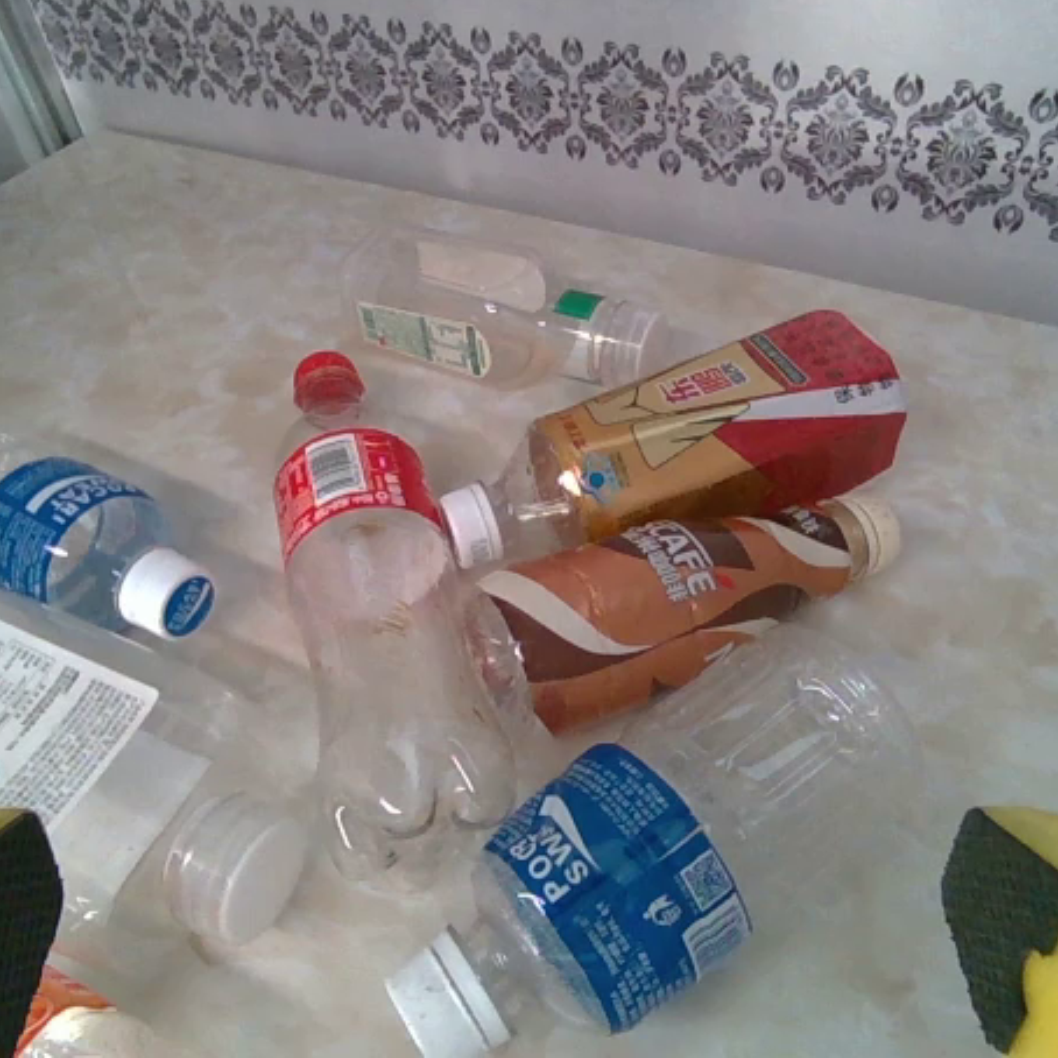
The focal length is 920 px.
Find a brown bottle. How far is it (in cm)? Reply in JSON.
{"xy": [604, 625], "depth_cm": 29.0}
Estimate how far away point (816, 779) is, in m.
0.260
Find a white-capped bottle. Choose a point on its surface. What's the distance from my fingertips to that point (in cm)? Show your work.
Where the fingertips would meet: at (505, 855), depth ≈ 9.3 cm
White-capped bottle: at (481, 311), depth ≈ 43.8 cm
Ahead = object depth − fingertip depth = 43.8 − 9.3 = 34.5 cm
Right of the fingertips ≈ -0.9 cm
Down from the fingertips ≈ -13.0 cm
Straight-line distance = √(ahead² + right² + down²) = √(34.5² + (-0.9)² + (-13.0)²) = 36.9 cm
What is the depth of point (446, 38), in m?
0.541
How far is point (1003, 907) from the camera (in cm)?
8.4
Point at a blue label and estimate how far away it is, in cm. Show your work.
Pixel: (609, 854)
Opposite edges: (553, 784), (695, 980)
Apparent span = √((695 − 553)² + (980 − 784)²) = 242 px
Actual span ≈ 6.1 cm
Depth = focal length × actual span ÷ apparent span = 920 × 6.1 ÷ 242 = 23.2 cm
